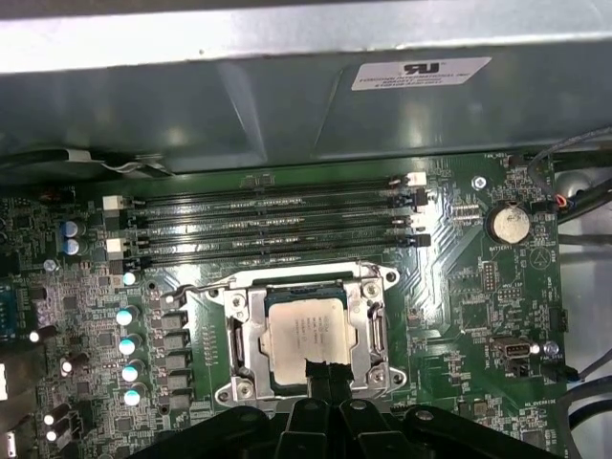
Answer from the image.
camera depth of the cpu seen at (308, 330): 19.7 centimetres
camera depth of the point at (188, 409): 20.3 centimetres
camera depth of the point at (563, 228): 22.6 centimetres
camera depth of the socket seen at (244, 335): 19.7 centimetres
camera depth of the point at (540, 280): 21.1 centimetres
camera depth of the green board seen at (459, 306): 20.9 centimetres
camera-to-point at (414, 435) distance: 10.4 centimetres
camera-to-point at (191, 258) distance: 20.0 centimetres
